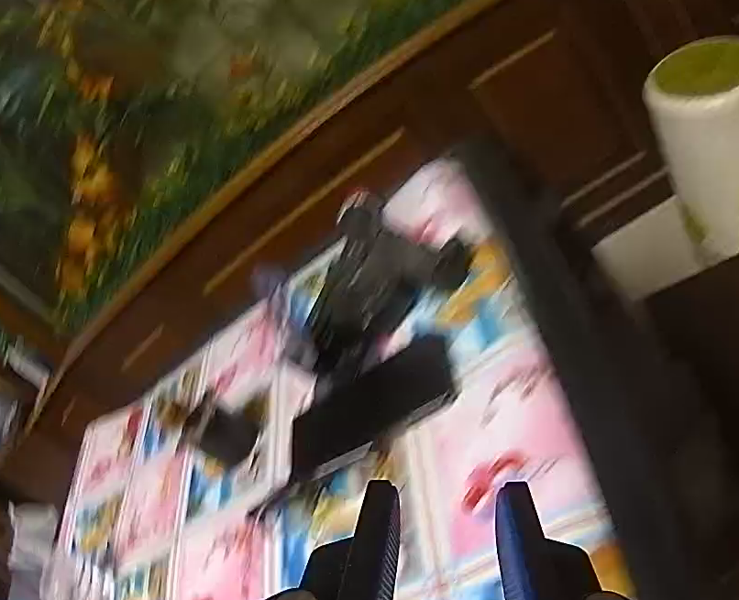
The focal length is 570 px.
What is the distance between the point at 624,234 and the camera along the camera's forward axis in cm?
143.5

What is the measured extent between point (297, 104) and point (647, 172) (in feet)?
3.04

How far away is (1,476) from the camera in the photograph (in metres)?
1.70

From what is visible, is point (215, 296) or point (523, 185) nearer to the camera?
point (523, 185)

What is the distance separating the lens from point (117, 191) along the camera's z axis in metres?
1.40

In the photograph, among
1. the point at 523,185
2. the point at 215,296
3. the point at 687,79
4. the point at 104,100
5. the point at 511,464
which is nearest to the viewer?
the point at 511,464

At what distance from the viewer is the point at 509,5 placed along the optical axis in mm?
1102

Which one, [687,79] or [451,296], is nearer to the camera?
[451,296]

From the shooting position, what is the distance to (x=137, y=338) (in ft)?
5.26

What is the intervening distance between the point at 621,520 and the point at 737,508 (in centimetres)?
6.6

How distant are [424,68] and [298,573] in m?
1.09

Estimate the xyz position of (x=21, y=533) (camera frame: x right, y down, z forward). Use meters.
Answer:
(-1.473, 0.903, 1.855)

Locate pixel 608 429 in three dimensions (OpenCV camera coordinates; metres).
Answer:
(0.136, 0.073, 0.296)

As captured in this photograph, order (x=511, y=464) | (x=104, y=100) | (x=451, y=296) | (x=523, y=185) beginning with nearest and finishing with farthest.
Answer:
(x=511, y=464) → (x=451, y=296) → (x=523, y=185) → (x=104, y=100)

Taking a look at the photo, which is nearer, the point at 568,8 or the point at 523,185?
the point at 523,185

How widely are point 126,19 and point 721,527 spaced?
56.51 inches

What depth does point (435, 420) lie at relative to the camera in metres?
0.40

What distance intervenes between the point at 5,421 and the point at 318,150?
1.44 meters

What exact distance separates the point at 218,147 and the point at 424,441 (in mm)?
1172

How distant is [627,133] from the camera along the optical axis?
1.30 meters

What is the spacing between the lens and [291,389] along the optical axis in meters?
0.56

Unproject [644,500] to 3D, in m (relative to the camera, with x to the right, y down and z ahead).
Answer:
(0.141, 0.103, 0.253)

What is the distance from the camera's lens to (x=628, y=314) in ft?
1.16
